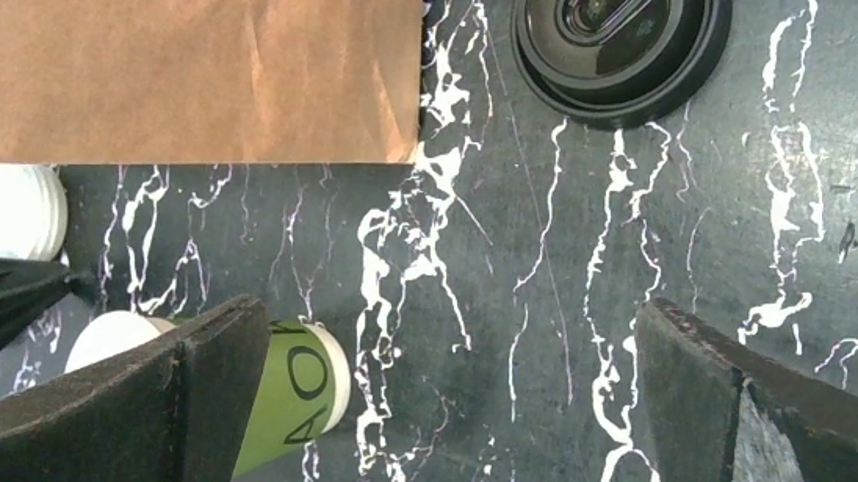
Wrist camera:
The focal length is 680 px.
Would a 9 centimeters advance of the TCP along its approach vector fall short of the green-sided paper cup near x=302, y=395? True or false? false
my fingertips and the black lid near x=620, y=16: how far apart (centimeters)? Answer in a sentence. Measured from the fingertips, the black lid near x=620, y=16 is 16 centimeters away.
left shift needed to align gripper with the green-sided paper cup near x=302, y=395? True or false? true
